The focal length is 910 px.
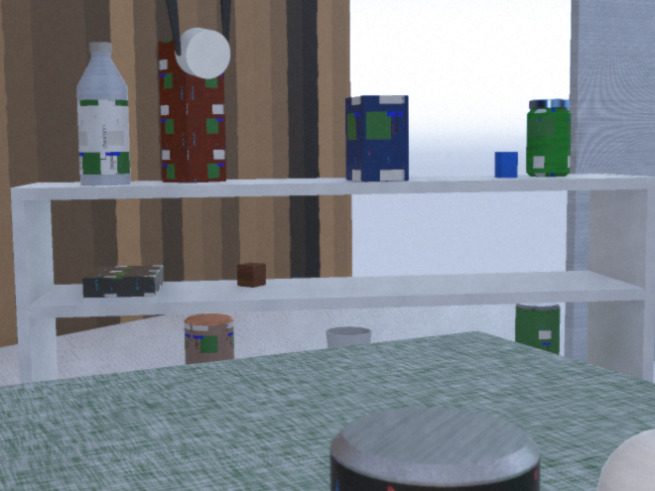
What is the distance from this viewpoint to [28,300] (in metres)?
1.197

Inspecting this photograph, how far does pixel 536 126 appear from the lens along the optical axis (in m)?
1.355

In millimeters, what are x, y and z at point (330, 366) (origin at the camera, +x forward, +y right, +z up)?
(890, 3, -118)

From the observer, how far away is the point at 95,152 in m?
1.226

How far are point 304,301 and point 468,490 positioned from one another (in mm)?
987

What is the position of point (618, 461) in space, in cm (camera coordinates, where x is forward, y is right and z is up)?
(44.6, 14.1, -10.5)

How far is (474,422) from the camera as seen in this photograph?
0.992 feet

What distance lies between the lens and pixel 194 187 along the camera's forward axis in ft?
3.968

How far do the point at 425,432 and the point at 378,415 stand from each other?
0.079ft

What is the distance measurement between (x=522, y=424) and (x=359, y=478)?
1.509 feet

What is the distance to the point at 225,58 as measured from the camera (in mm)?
755

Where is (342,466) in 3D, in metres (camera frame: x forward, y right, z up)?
(0.276, 0.005, -0.067)

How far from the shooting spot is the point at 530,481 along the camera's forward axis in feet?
0.893

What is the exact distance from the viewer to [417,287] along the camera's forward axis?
1.335m

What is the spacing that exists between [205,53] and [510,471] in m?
0.550

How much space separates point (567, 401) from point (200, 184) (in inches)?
24.38

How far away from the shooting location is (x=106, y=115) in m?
1.223

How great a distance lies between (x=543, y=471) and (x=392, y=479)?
0.368 metres
